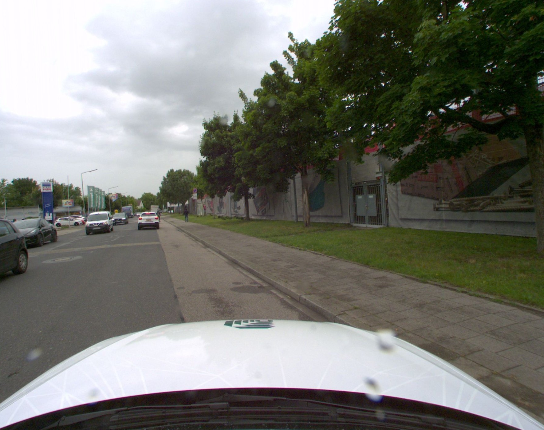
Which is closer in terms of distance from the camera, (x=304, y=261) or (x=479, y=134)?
(x=304, y=261)

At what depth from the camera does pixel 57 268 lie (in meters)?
8.21

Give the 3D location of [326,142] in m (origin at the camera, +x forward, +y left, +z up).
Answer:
(16.58, -2.92, 3.94)

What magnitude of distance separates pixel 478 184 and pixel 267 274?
755 cm

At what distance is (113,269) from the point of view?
25.0 ft

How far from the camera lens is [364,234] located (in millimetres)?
10876

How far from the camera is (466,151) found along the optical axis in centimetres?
896

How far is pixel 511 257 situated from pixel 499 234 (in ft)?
11.4

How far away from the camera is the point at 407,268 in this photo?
6138 mm

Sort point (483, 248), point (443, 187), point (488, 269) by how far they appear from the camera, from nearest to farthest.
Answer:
point (488, 269)
point (483, 248)
point (443, 187)

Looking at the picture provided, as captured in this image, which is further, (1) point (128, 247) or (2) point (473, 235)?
(1) point (128, 247)

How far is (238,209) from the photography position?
111 ft

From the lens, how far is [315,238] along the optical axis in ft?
36.7

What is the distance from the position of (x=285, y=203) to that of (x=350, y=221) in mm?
7911

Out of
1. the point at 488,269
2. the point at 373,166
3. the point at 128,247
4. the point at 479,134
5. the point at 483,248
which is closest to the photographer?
the point at 488,269

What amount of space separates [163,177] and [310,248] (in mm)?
61309

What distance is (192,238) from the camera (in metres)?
16.6

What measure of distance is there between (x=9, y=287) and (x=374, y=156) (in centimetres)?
959

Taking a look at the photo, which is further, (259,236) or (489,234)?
(259,236)

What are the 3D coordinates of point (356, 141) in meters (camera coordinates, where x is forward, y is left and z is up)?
(9.13, -2.47, 2.19)

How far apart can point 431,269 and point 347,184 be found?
1016 cm

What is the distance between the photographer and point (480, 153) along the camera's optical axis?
9.73 metres

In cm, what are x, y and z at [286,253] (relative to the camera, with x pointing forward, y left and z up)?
(909, -39, -113)
